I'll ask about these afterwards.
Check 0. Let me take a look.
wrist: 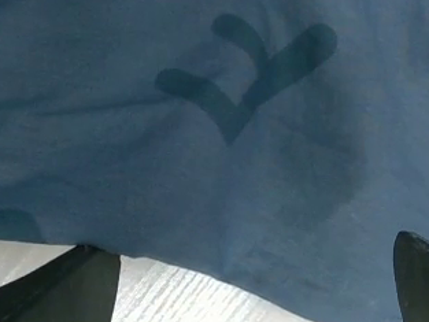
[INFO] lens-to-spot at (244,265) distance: 7 inches
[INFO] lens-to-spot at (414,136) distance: 7 inches
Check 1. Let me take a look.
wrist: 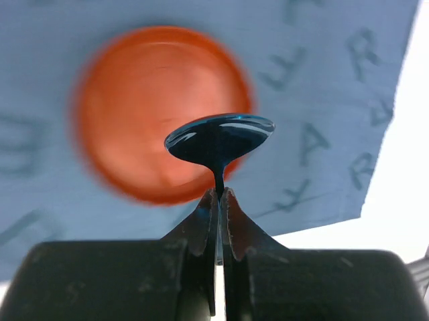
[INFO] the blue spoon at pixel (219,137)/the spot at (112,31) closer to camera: the blue spoon at pixel (219,137)
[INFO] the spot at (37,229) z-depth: 10 inches
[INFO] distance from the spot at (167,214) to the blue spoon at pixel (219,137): 8 inches
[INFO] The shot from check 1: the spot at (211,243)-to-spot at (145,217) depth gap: 9 inches
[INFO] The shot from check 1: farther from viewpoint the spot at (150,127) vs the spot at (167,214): the spot at (167,214)
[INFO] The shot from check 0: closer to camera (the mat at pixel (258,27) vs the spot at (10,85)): the spot at (10,85)
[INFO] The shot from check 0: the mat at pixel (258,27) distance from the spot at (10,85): 3 inches
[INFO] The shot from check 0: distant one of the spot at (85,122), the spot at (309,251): the spot at (309,251)
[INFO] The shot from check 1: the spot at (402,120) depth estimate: 16 inches
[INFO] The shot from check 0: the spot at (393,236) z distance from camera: 7 inches
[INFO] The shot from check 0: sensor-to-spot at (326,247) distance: 7 inches
